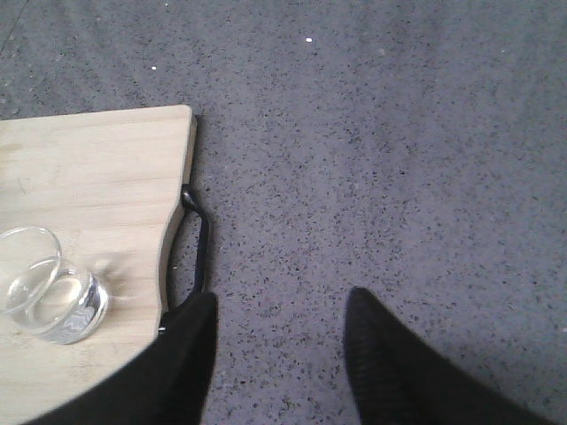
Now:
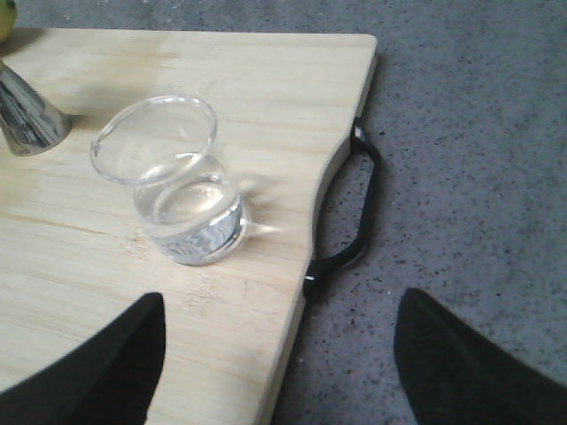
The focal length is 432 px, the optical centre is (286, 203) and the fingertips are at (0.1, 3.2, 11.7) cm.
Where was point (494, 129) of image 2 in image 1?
[286, 173]
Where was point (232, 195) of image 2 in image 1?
[88, 283]
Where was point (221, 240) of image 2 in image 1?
[89, 317]
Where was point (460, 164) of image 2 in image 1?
[264, 206]
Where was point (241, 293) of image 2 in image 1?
[112, 355]
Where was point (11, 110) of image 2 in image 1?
out of view
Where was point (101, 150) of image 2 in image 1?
out of view
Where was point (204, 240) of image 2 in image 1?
[74, 325]
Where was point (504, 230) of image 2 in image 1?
[294, 254]
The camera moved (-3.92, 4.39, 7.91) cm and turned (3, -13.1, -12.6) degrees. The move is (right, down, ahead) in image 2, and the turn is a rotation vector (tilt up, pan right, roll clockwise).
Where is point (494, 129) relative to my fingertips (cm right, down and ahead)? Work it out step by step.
Same point in image 1: (286, 173)
Lens distortion: small
Corrected for the turn = (286, 173) rotated by (-3, 13.1, 12.6) degrees = (390, 207)
Shift in x = 390 − 494 = -104 px
Pixels from centre = 390 − 286 = 104 px
Depth = (focal length × move right − pixels from centre × move ahead) ÷ shift = (432 × (-3.92) − 104 × 7.91) ÷ (-104) = (-1693.44 − 822.64) ÷ (-104) = -2516.08 ÷ (-104) = 24.2 cm
Right of the camera = (x − centre x) × depth ÷ focal length = (494 − 286) × 24.2 ÷ 432 = 11.7 cm
Down from the camera = (y − centre y) × depth ÷ focal length = (129 − 203) × 24.2 ÷ 432 = -4.1 cm
From the fingertips = (right, down, depth) − fingertips = (11.7, -4.1, 24.2) − (0.1, 3.2, 11.7) = (11.6, -7.3, 12.5) cm
If I closed now, would that point be between the fingertips? no
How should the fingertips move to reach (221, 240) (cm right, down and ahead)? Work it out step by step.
Same point in image 1: (89, 317)
Lens distortion: small
Corrected for the turn = (89, 317) rotated by (-3, 13.1, 12.6) degrees = (176, 299)
Shift in y = 299 − 240 = 59 px
Pixels from centre = 299 − 203 = 96 px
Depth = (focal length × move down − pixels from centre × move ahead) ÷ shift = (432 × 4.39 − 96 × 7.91) ÷ 59 = (1896.48 − 759.36) ÷ 59 = 1137.12 ÷ 59 = 19.3 cm
Right of the camera = (x − centre x) × depth ÷ focal length = (221 − 286) × 19.3 ÷ 432 = -2.9 cm
Down from the camera = (y − centre y) × depth ÷ focal length = (240 − 203) × 19.3 ÷ 432 = 1.7 cm
From the fingertips = (right, down, depth) − fingertips = (-2.9, 1.7, 19.3) − (0.1, 3.2, 11.7) = (-3.0, -1.5, 7.6) cm
If I closed now, would that point be between the fingertips? no
